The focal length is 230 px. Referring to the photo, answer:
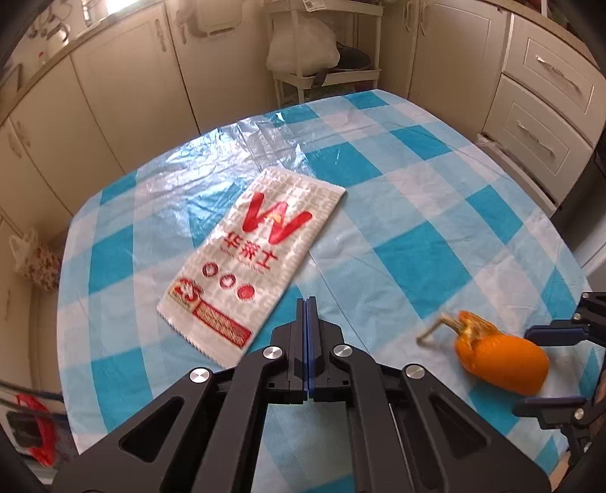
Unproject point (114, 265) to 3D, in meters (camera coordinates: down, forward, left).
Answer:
(0.016, 0.145, 0.153)

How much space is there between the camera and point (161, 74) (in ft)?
1.65

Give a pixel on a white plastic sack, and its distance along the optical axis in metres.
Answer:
(303,49), 0.479 metres

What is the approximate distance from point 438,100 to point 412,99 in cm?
11.5

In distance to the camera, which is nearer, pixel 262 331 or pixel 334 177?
pixel 262 331

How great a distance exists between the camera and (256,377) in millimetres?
61

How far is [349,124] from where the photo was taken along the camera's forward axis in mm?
222

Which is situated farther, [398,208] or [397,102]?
[397,102]

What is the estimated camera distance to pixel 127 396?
0.304 ft

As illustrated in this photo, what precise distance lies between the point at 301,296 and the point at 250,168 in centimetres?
12.1

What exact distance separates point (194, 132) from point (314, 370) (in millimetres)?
917

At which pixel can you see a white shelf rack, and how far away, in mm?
[351,77], 587 mm

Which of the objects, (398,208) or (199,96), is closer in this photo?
(398,208)

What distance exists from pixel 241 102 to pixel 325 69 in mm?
353

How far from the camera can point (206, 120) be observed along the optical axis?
72.6 centimetres

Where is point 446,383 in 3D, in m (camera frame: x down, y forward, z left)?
(0.076, 0.093, -0.080)

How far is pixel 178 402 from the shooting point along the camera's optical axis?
0.05 m

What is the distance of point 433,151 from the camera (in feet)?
0.65

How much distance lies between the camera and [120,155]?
2.079ft

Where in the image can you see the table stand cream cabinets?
[125, 87]
